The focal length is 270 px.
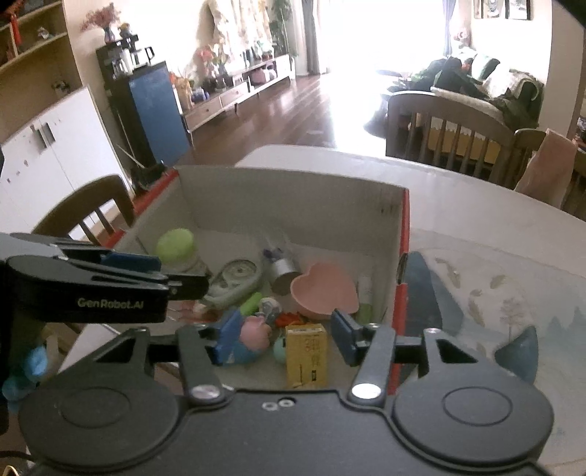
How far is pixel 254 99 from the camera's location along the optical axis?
123.62 inches

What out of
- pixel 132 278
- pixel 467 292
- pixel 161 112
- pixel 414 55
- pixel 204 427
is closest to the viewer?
pixel 204 427

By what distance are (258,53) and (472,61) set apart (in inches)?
106.73

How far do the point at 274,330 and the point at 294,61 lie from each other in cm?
461.1

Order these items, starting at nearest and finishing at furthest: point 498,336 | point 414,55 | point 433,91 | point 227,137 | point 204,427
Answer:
point 204,427
point 498,336
point 433,91
point 227,137
point 414,55

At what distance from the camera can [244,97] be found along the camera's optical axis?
273.3 centimetres

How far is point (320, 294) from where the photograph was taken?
10.29 inches

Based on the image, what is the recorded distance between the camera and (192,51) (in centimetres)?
219.6

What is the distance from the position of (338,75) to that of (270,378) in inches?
184.90

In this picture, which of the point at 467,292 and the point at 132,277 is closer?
the point at 132,277

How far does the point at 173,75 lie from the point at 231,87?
0.716 m

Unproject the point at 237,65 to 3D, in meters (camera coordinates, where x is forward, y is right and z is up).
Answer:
(2.702, -0.587, 2.262)

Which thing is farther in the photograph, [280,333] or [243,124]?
[243,124]

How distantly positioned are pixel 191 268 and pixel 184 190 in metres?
0.127

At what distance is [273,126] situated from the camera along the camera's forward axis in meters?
2.441

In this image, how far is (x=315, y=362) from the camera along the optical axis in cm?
19.5

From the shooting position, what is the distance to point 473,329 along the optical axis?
0.792 feet

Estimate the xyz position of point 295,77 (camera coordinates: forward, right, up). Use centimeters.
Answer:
(379.8, 15.1, 285.6)

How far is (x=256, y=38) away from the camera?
2.807m

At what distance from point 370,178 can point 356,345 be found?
15.32 inches

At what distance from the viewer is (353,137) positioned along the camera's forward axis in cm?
213.0

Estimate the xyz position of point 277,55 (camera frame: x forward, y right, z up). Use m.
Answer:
(3.299, -0.130, 2.944)

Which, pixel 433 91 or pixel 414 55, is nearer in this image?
pixel 433 91
